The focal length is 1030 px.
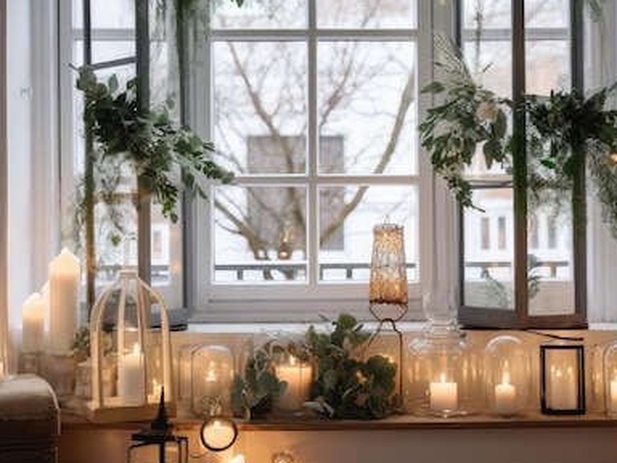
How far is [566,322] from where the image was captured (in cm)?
332

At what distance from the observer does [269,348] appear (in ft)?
10.6

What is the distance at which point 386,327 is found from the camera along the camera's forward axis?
3.43m

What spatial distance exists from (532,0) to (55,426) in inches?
78.0

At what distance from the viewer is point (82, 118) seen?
329cm

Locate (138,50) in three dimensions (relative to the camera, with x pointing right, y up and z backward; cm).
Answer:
(-55, 58, -330)

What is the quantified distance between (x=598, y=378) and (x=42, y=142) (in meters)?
2.01

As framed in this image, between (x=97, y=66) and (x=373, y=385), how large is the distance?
1.37 metres

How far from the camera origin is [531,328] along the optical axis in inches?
131

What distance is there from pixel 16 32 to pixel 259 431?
149 cm

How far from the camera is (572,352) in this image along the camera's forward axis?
10.6ft

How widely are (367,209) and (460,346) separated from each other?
0.67 metres

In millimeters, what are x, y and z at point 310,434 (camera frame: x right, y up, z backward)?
(8, -624, -3175)

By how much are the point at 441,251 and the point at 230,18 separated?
112cm

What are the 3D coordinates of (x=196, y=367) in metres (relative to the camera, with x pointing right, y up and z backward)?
(-0.35, -0.43, -3.27)

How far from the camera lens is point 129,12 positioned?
335cm

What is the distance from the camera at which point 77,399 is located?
321 cm

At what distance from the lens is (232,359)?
328cm
